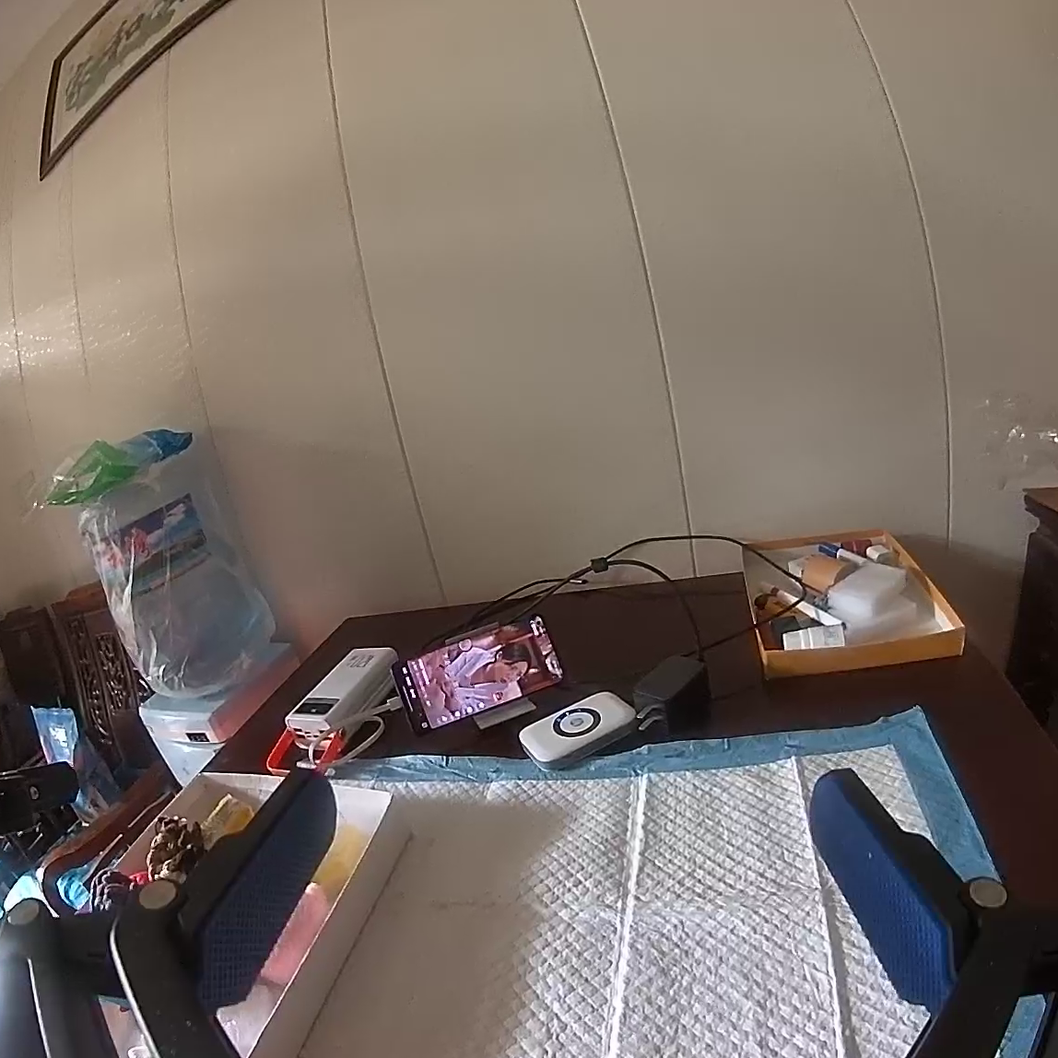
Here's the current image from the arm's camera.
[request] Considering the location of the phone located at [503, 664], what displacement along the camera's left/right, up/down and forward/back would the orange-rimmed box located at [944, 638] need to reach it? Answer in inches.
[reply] left by 16.4 inches, then down by 1.0 inches, then forward by 3.7 inches
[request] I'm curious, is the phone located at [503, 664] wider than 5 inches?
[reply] no
